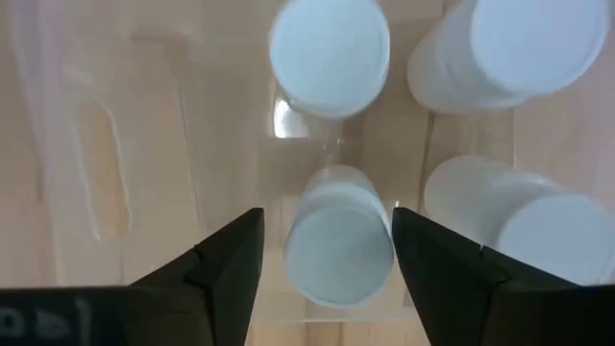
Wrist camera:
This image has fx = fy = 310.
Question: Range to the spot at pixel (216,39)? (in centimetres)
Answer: roughly 16.8 centimetres

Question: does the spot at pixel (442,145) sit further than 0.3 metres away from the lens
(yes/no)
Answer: no

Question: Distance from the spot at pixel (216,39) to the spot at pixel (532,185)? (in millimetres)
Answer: roughly 157 millimetres

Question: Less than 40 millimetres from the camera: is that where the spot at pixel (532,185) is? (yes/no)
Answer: no

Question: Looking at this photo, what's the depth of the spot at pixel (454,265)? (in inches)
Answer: roughly 2.9 inches

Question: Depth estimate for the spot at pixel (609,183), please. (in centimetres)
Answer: roughly 15.9 centimetres

